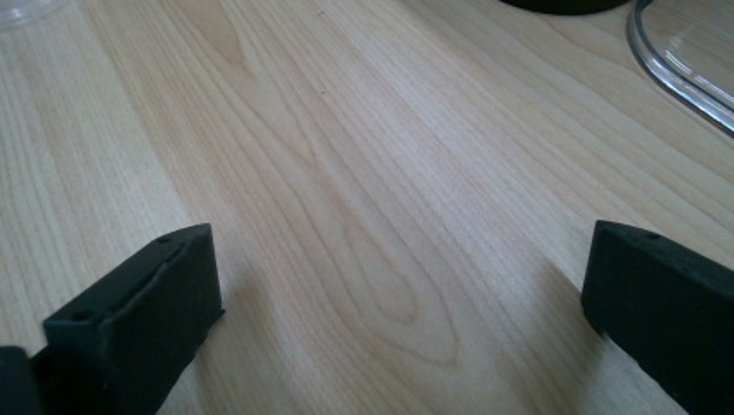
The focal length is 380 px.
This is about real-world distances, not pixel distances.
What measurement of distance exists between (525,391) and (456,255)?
1.41 inches

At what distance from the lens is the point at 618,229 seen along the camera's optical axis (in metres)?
0.076

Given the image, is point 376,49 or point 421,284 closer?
point 421,284

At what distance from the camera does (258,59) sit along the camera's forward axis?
13.6 cm

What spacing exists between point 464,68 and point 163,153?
10.5cm

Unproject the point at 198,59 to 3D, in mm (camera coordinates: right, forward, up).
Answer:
(-61, 136, 54)

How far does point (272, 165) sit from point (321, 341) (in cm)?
5.4

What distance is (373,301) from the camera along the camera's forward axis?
0.096 meters

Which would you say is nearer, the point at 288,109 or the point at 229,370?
the point at 229,370

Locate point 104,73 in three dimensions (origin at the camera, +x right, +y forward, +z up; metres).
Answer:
(-0.093, 0.133, 0.048)

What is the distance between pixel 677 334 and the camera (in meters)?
0.063

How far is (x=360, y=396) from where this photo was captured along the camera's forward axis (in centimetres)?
8.6

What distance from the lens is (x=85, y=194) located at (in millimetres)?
111

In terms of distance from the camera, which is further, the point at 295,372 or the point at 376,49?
the point at 376,49

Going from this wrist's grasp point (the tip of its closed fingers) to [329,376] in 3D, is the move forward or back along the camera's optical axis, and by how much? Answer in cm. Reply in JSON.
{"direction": "back", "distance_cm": 2.4}

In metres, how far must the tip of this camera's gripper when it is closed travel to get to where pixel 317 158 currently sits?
0.032

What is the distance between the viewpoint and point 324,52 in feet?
0.450

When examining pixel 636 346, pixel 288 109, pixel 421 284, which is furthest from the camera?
pixel 288 109

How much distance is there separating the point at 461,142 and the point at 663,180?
6.1 cm

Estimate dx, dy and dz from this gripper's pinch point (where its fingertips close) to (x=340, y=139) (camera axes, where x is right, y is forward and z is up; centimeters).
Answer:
(-1.7, 0.7, 2.8)

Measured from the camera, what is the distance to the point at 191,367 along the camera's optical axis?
0.089m

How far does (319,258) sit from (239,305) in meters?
0.023

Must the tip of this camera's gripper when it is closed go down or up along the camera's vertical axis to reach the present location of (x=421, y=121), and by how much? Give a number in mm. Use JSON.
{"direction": "up", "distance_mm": 34}

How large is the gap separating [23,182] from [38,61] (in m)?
0.053

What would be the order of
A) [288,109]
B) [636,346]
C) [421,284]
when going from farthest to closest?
[288,109] > [421,284] > [636,346]

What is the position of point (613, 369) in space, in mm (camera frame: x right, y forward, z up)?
(59, 88, -38)

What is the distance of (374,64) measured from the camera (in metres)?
0.134
